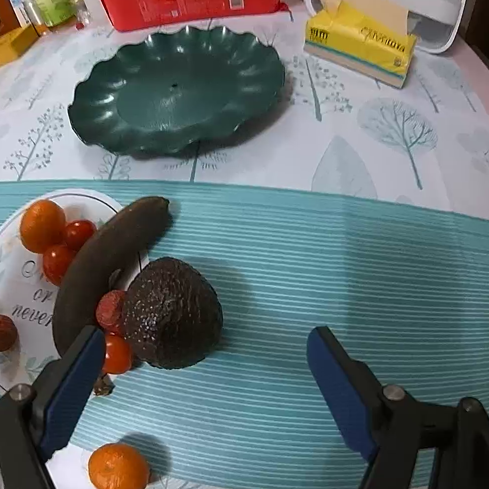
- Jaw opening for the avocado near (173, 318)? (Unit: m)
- 0.06 m
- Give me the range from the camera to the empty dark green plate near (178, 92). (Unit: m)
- 0.30 m
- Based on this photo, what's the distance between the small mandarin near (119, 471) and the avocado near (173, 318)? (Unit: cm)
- 10 cm
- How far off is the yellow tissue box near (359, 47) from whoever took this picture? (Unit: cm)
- 26 cm
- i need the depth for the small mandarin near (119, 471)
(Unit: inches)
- 5 in
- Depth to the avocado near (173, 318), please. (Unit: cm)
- 16 cm
